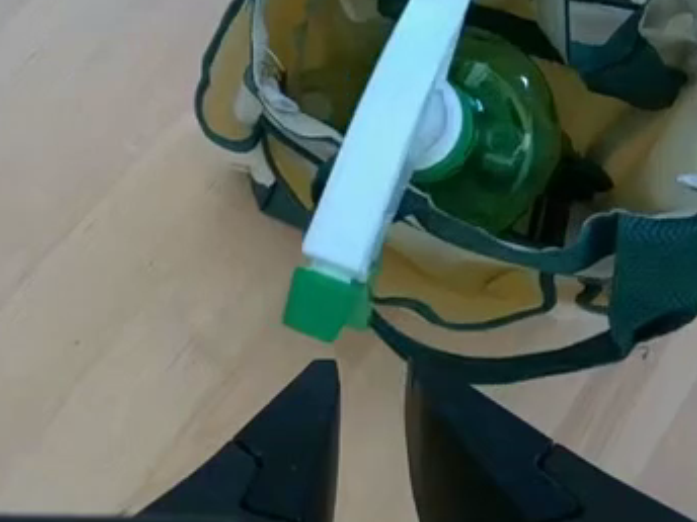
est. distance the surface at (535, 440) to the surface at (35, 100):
30 cm
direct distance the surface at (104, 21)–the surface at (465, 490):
31 cm
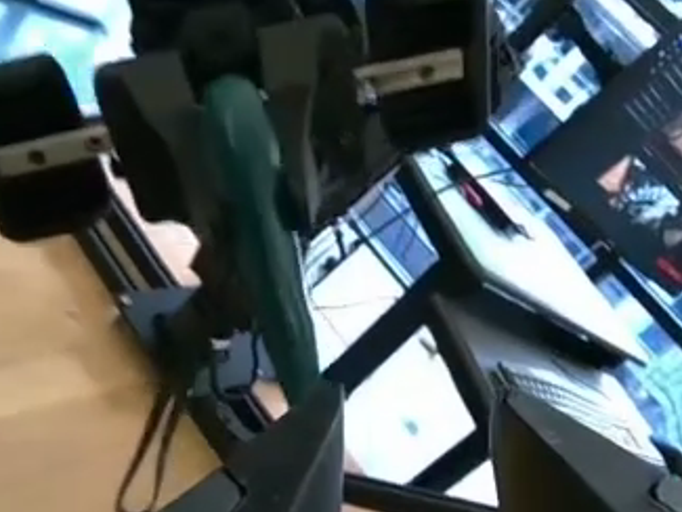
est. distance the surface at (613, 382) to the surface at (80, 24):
292 cm
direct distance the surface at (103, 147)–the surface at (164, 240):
55 cm
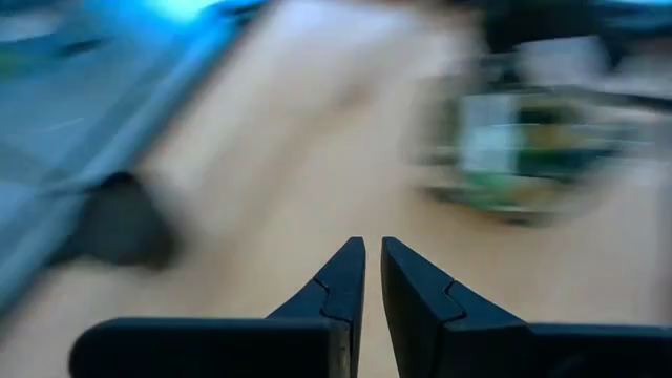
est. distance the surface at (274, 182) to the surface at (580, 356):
46 cm
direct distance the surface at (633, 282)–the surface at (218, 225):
50 cm
